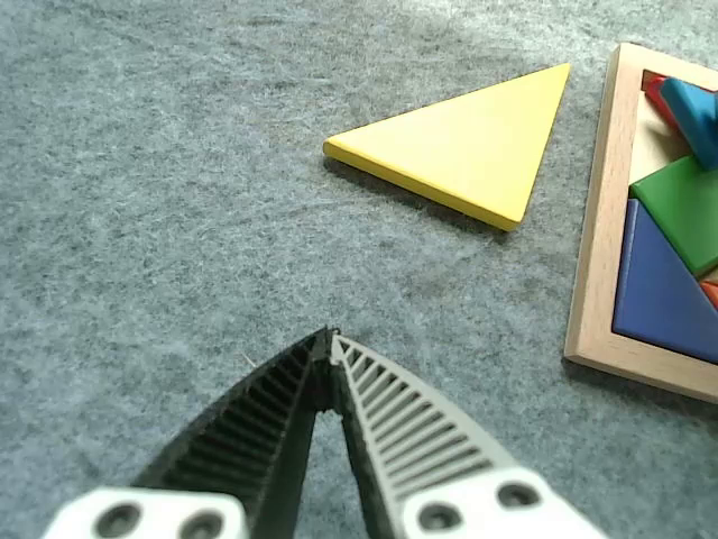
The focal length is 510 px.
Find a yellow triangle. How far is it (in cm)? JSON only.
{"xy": [467, 152], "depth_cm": 16.5}
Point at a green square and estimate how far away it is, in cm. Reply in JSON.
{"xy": [679, 195], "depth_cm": 16.9}
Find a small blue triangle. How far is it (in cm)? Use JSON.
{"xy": [664, 309], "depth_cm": 15.8}
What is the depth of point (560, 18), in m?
0.198
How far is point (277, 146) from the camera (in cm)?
16.9
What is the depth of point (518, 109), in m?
0.173
